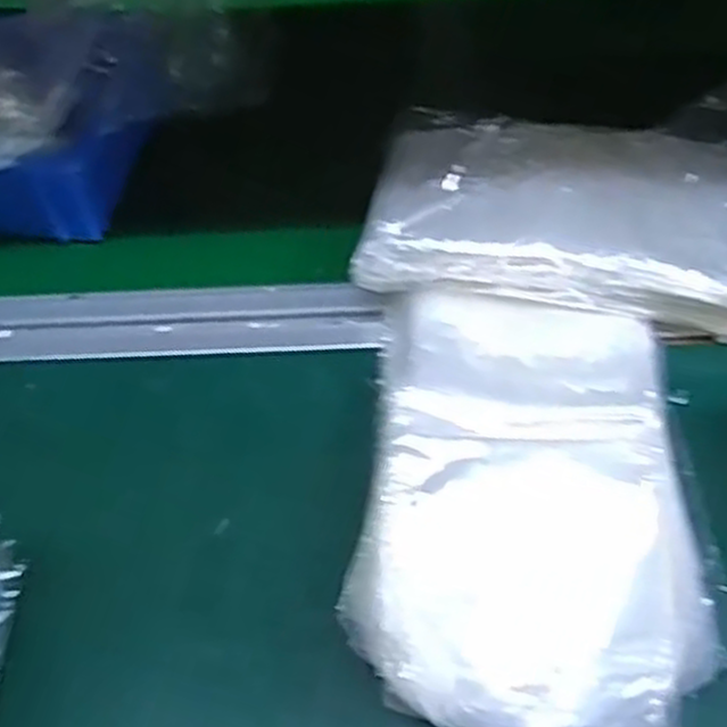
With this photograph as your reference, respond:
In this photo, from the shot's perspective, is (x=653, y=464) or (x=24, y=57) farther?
(x=24, y=57)

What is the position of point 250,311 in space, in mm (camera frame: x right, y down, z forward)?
(-58, -27, 467)

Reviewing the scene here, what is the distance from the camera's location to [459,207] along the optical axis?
431mm

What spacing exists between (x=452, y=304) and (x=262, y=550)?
0.140 meters

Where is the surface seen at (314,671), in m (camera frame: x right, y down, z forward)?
(-0.019, 0.117, 0.346)

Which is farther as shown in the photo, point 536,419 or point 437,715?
point 536,419

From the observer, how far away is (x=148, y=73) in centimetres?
42.5

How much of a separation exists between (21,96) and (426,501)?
267mm

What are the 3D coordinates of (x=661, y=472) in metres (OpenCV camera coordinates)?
(0.123, 0.045, 0.375)

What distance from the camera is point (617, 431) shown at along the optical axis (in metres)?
0.381

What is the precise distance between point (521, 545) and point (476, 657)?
4.7 centimetres

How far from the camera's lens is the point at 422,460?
0.361 m

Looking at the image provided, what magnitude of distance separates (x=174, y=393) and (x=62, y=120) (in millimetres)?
140

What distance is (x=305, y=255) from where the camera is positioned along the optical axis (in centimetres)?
51.4

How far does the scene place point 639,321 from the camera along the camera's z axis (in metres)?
0.420

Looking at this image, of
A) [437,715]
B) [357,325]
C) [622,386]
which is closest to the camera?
[437,715]

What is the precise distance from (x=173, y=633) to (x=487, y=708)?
5.03 inches

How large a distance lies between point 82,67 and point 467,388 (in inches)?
9.08

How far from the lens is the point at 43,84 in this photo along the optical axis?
0.422 m

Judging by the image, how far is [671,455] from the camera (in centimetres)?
38.7

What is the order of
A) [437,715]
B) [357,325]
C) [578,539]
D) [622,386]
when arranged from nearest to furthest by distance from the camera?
[437,715] → [578,539] → [622,386] → [357,325]

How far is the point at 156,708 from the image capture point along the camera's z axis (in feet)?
1.165

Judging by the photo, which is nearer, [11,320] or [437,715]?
[437,715]
